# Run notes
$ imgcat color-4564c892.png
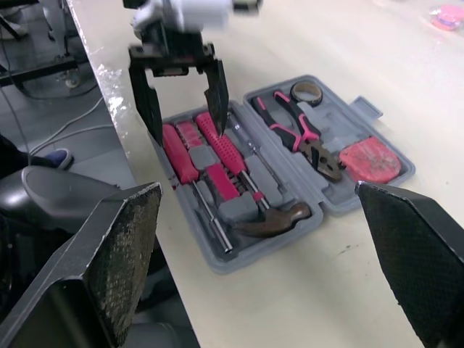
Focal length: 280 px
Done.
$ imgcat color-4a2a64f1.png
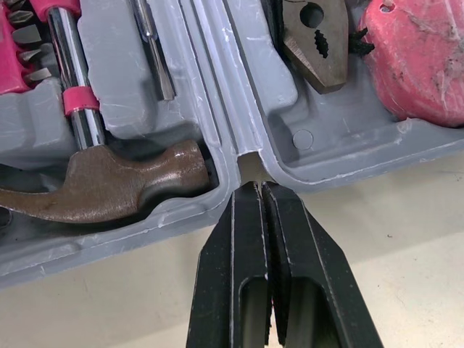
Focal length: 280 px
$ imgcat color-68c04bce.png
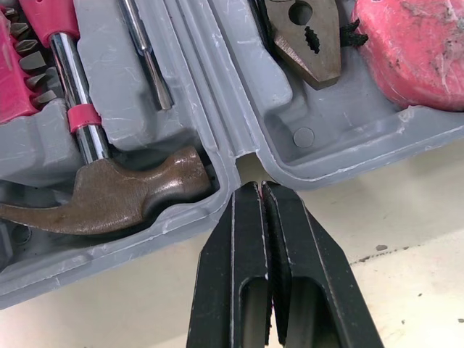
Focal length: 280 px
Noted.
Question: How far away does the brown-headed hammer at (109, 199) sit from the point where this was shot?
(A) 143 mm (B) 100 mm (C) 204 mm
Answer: (B)

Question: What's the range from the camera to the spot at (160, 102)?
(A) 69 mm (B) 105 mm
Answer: (B)

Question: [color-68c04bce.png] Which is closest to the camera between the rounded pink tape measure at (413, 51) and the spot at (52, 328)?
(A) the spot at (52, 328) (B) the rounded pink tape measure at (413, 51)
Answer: (B)

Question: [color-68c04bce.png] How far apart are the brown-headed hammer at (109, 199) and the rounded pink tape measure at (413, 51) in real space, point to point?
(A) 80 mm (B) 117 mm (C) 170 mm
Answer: (B)

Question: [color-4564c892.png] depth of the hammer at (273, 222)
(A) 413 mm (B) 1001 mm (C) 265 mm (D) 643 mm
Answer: (C)

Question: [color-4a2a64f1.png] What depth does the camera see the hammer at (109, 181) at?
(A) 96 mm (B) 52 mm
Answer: (A)

